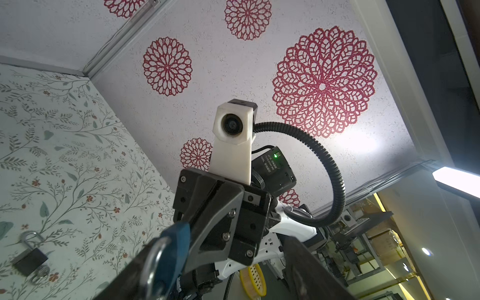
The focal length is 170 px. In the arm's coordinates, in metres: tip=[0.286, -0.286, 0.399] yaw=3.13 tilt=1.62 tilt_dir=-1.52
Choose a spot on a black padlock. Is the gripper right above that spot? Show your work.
Black padlock: pixel (32, 257)
Where the gripper would land: (182, 269)
Gap right in the picture ~ -0.046 m
Gap up in the picture ~ 0.139 m
Picture right, in the arm's axes = (cos(yaw), sin(yaw)) = (cos(3.13), sin(3.13)) = (-1.000, 0.012)
Picture up, in the arm's axes = (-sin(yaw), cos(yaw)) = (-0.012, -1.000)
Move = gap right * picture right + gap up * picture up = -0.046 * (-1.000, 0.012) + 0.139 * (-0.012, -1.000) = (0.044, -0.140) m
Target = tip + move = (0.286, -0.286) + (0.044, -0.140) = (0.330, -0.426) m
Distance to move = sqrt(0.044**2 + (-0.140)**2) = 0.147 m
Lined up (within 0.02 m)? 0.147 >= 0.02, so no
